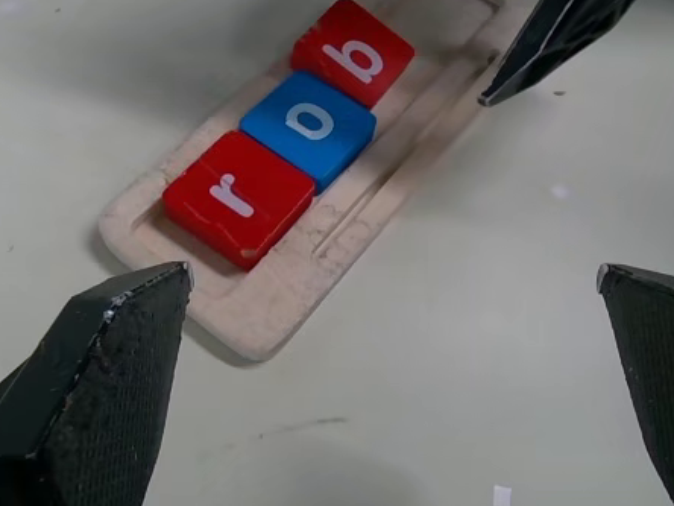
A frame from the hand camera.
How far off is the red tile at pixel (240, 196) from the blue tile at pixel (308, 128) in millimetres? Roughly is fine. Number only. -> 31
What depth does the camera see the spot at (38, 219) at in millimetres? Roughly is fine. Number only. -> 155
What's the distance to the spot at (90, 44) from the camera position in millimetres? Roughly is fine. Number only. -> 183
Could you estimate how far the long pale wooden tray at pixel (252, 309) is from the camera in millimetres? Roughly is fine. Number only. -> 151
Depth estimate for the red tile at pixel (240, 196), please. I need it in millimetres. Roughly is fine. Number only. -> 160
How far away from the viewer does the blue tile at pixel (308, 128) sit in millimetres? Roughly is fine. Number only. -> 173
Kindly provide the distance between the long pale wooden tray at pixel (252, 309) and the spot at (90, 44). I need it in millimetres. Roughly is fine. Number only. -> 101
